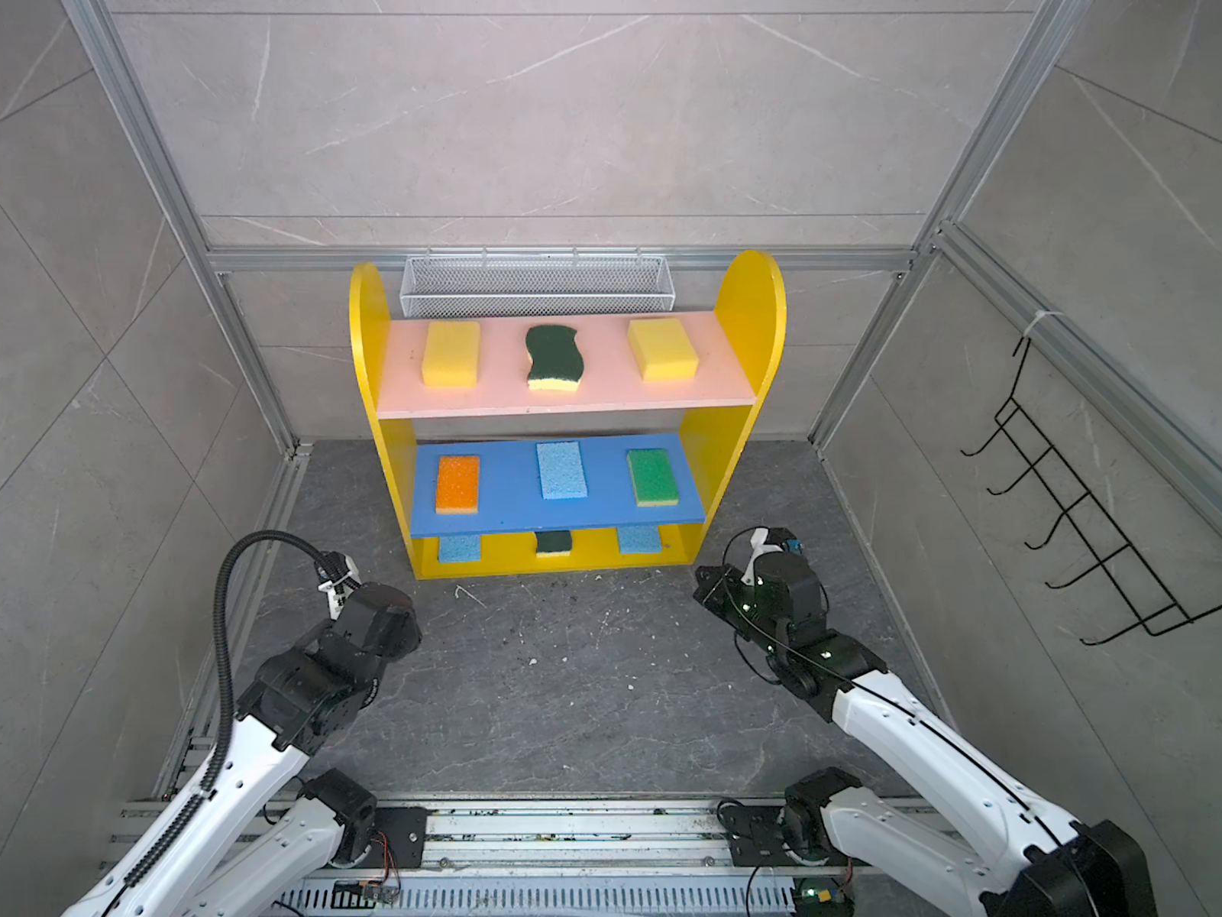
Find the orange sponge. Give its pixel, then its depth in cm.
(457, 477), 95.6 cm
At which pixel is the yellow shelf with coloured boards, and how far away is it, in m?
(577, 442), 1.006 m
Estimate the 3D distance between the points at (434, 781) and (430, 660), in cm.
18.1
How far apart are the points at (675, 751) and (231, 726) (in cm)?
61.8
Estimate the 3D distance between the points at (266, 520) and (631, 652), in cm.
78.1
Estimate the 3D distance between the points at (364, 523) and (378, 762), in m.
0.441
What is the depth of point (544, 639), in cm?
93.6
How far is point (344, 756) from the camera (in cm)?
82.1
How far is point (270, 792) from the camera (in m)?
0.470
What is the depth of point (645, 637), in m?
0.940
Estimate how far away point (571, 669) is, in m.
0.903
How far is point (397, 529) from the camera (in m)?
0.887
